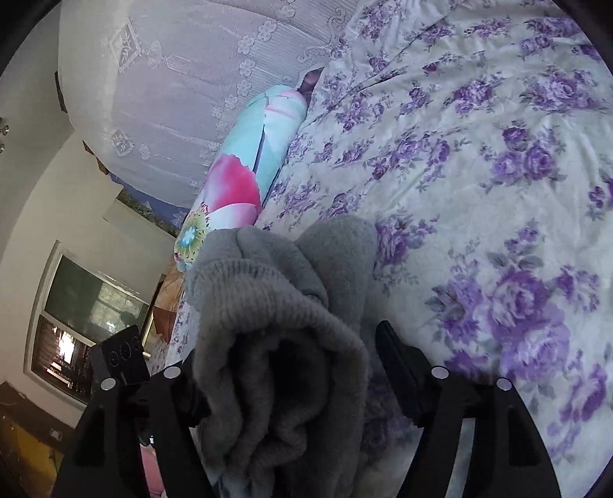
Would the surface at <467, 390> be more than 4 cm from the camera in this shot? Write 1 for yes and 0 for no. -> 1
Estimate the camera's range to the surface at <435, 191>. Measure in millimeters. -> Roughly 133 mm.
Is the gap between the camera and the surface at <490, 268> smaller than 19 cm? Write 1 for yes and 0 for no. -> 1
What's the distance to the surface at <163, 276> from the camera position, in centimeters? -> Roughly 146.5 cm from the viewpoint.
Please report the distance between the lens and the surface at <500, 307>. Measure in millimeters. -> Close to 73 mm.
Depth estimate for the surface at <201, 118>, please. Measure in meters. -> Somewhere near 0.559 m.
